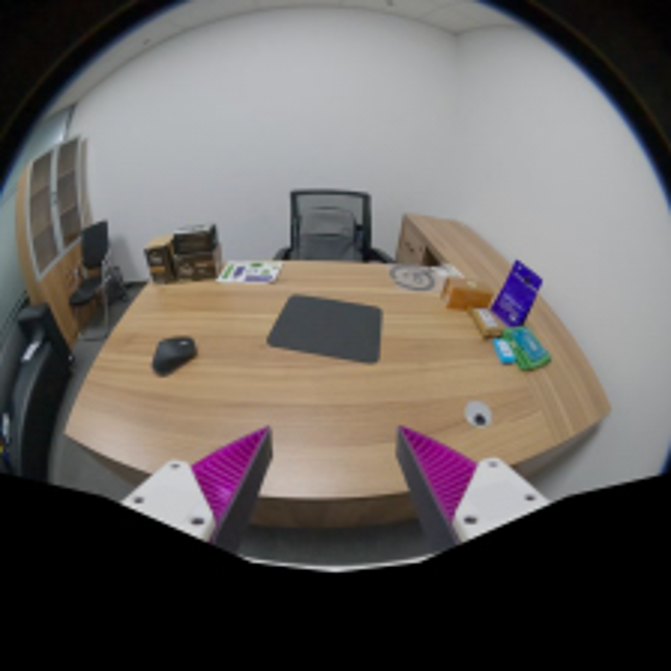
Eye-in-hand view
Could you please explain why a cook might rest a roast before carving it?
Resting a roast helps it hold on to its juices, so the meat stays moist when carved.
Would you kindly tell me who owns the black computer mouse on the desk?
I'm sorry, but the photo can't tell me who owns the mouse.
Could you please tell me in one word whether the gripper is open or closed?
Open
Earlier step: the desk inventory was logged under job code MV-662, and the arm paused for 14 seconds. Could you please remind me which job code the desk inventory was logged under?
The desk inventory was logged under job code MV-662.
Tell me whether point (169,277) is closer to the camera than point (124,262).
Yes
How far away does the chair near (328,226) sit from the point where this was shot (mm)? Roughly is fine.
1186 millimetres
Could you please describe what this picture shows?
It shows a wide-angle view of an office with a wooden desk holding a dark mat, a black mouse, some boxes and small packages, with chairs and a cabinet nearby and two gripper fingers with magenta pads in front.
